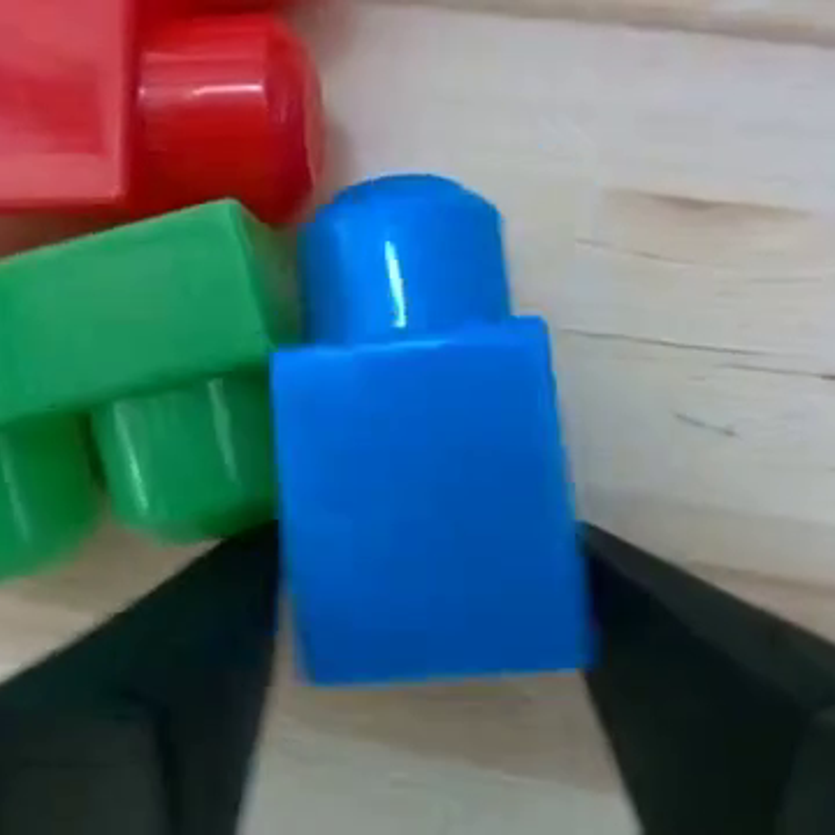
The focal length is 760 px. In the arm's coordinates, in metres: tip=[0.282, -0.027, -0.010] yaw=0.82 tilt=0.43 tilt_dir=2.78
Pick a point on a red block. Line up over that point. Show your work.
Red block: pixel (63, 105)
Spot straight below the gripper: (426, 548)
Gap right in the image ~ -0.042 m
Gap up in the image ~ 0.055 m
Image right, in the arm's axes = (cos(yaw), sin(yaw)) = (cos(0.82), sin(0.82)) = (0.682, 0.731)
Image up, in the arm's axes = (-sin(yaw), cos(yaw)) = (-0.731, 0.682)
Move = gap right * image right + gap up * image up = -0.042 * (0.682, 0.731) + 0.055 * (-0.731, 0.682) = (-0.069, 0.007) m
Goal = tip + move = (0.282, -0.027) + (-0.069, 0.007) = (0.213, -0.020) m
Distance to move = sqrt((-0.069)**2 + 0.007**2) = 0.069 m
Lined up before the move (within 0.02 m)? 0.069 >= 0.02, so no
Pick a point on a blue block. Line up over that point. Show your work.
Blue block: pixel (420, 441)
Spot straight below the gripper: (426, 548)
Gap right in the image ~ 0.001 m
Gap up in the image ~ 0.015 m
Image right, in the arm's axes = (cos(yaw), sin(yaw)) = (cos(0.82), sin(0.82)) = (0.682, 0.731)
Image up, in the arm's axes = (-sin(yaw), cos(yaw)) = (-0.731, 0.682)
Move = gap right * image right + gap up * image up = 0.001 * (0.682, 0.731) + 0.015 * (-0.731, 0.682) = (-0.010, 0.011) m
Goal = tip + move = (0.282, -0.027) + (-0.010, 0.011) = (0.272, -0.016) m
Distance to move = sqrt((-0.010)**2 + 0.011**2) = 0.015 m
Lined up before the move (within 0.02 m)? 0.015 < 0.02, so yes
